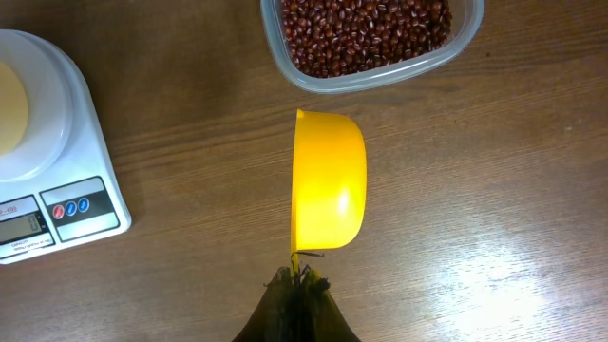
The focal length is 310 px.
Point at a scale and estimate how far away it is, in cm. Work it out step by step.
Position in the image: (64, 210)
Endpoints: (65, 54), (65, 248)
Size in the image = 248 - 54 = 194 px
Physical size ≈ 19.6 cm
Distance from the camera = focal length · physical size / size in the image = 310 · 19.6 / 194 = 31.3 cm
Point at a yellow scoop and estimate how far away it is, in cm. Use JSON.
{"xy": [330, 169], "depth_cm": 9.7}
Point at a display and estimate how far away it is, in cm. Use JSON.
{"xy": [20, 227], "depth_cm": 31.5}
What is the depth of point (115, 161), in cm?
32.3
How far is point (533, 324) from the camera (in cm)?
31.0
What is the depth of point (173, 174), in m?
0.321
